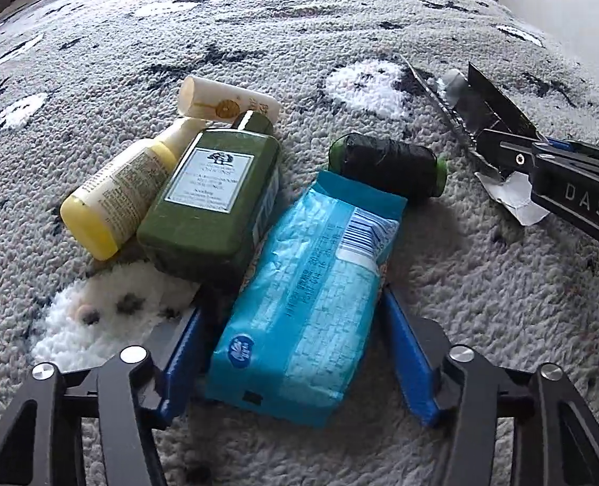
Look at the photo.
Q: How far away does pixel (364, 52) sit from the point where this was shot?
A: ~22.9 cm
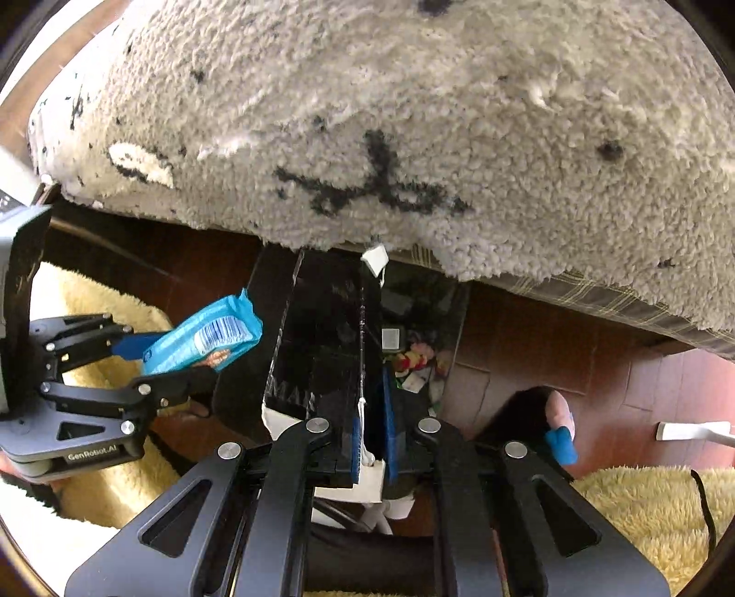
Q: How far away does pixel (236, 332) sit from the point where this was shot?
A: ~14.8 cm
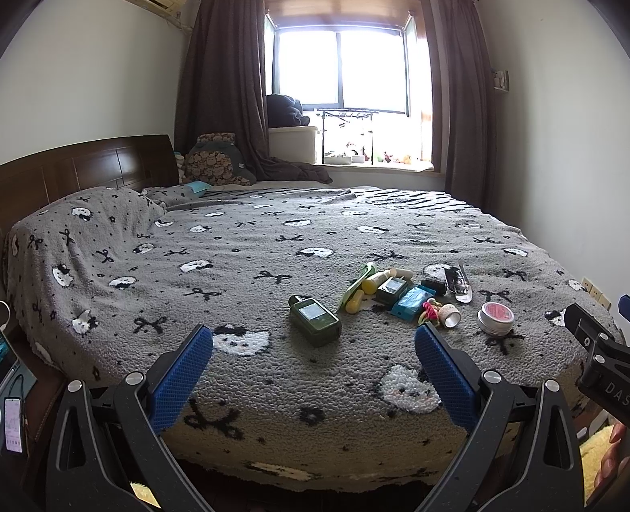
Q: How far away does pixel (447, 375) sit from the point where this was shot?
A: ~7.9 cm
